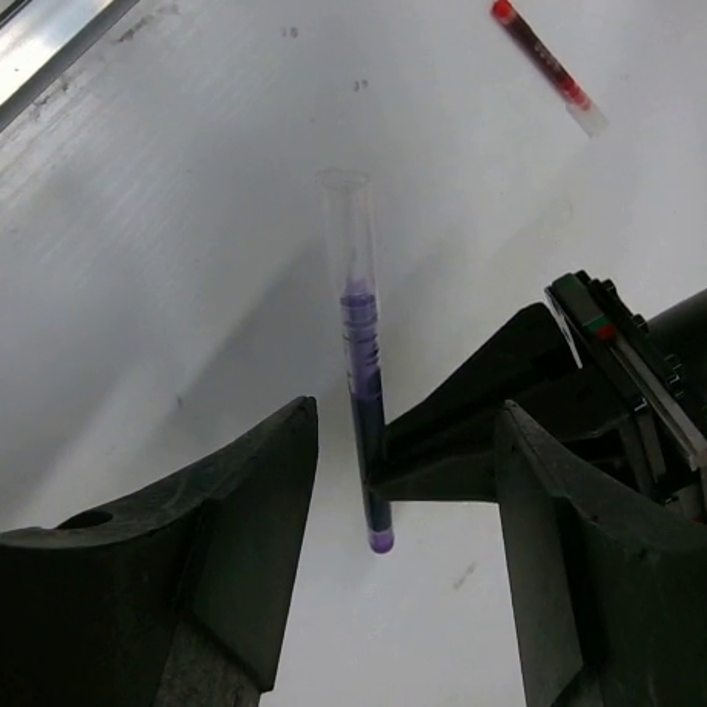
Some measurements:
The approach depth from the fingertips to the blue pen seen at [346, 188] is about 6.2 inches.
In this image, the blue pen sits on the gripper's left.
